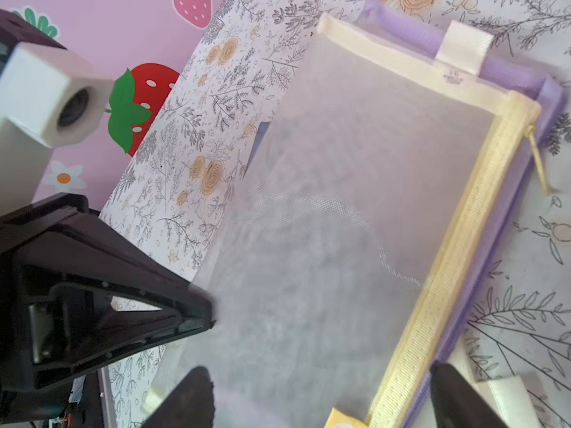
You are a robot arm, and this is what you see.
Operator: Would a person carrying the purple pouch at 539,89 over to the cream-zipped pouch at 333,273 have to move it toward the right or the left side of the photo?
Robot: left
Operator: When the purple pouch at 539,89 is moved to the cream-zipped pouch at 333,273, is the motion up or down in the image?
Robot: down
